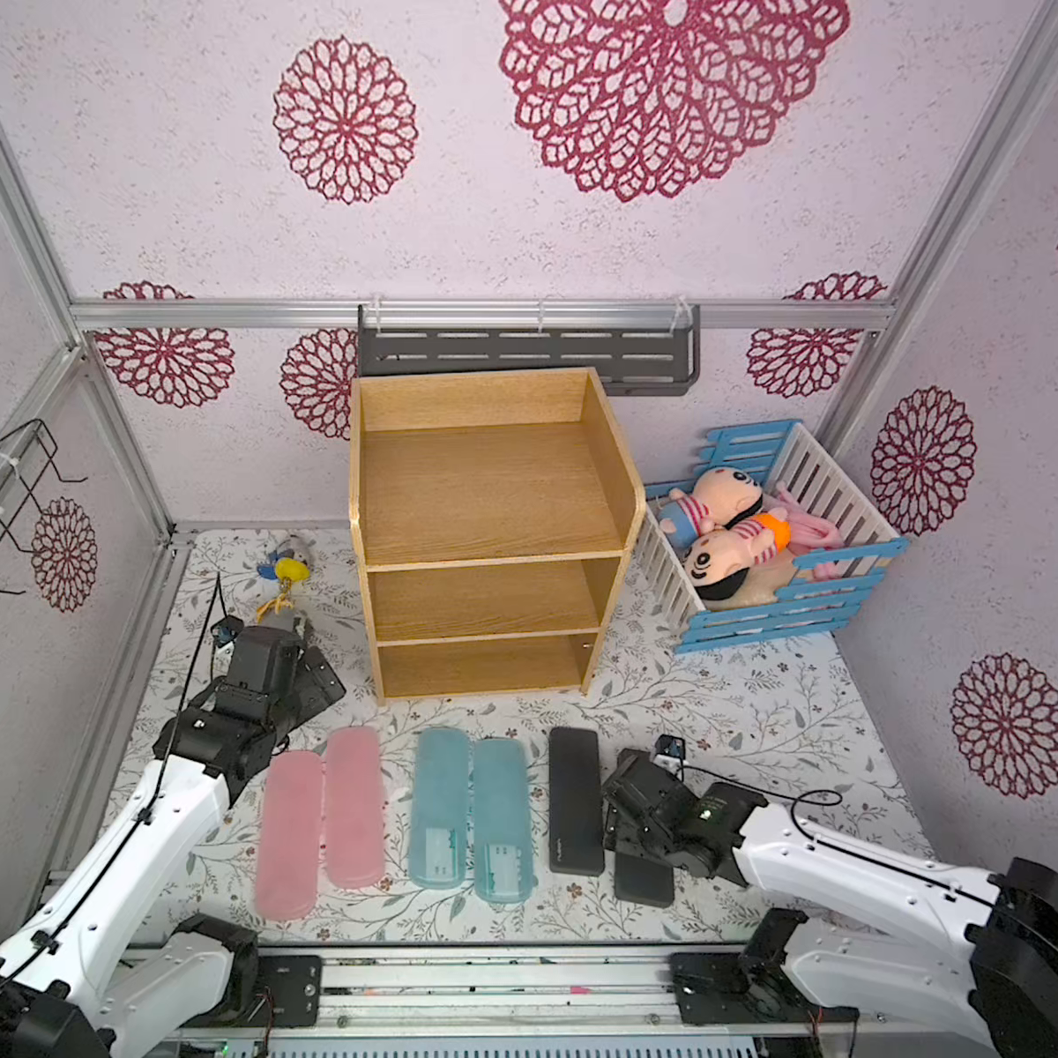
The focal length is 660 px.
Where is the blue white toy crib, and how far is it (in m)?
(768, 535), 0.997 m
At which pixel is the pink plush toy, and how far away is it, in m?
(808, 532), 1.052 m
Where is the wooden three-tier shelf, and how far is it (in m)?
(497, 519), 0.805 m
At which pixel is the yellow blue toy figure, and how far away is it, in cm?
(281, 563), 113.1 cm
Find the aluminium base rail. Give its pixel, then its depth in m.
(582, 997), 0.760 m
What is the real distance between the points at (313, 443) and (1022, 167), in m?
1.015
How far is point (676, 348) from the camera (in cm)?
94.7
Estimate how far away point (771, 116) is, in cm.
78.5
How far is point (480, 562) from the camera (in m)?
0.760
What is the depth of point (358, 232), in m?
0.880
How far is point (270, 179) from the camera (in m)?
0.832
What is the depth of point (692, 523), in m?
1.092
